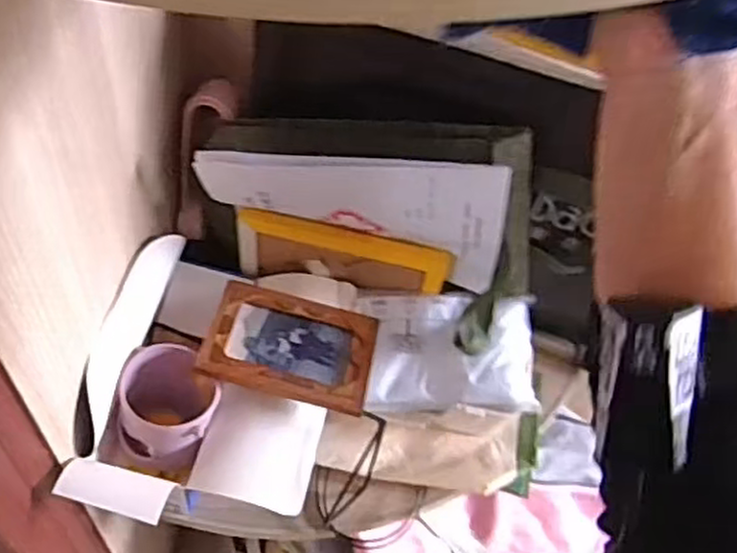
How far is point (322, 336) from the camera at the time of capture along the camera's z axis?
2.351 ft

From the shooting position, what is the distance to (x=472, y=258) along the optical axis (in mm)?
718

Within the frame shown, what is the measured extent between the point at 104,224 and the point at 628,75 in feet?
1.414

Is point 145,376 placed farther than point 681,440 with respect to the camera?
Yes

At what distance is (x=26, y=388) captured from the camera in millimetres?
514

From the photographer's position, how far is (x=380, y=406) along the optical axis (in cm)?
73.4

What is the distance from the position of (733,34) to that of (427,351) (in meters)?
0.472

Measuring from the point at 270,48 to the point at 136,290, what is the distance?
25.0 cm

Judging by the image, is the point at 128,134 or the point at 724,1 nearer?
the point at 724,1

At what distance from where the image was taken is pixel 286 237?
74.9 centimetres

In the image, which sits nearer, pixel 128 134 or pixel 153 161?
pixel 128 134

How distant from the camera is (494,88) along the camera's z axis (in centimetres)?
67.7

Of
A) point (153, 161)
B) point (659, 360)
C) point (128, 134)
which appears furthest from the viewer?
point (153, 161)

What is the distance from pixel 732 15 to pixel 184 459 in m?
0.569

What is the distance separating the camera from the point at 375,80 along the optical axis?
716 mm

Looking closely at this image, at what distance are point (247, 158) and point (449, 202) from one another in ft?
0.582

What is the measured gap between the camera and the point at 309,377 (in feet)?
2.248

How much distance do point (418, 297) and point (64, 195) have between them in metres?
0.364

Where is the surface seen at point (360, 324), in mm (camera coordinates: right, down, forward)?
(-11, 49, 735)

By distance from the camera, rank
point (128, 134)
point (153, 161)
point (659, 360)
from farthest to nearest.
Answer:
point (153, 161)
point (128, 134)
point (659, 360)

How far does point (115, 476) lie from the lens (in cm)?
59.6

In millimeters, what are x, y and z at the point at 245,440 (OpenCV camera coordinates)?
(-116, 154, 675)

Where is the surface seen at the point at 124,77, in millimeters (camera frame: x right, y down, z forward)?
(-195, -155, 588)
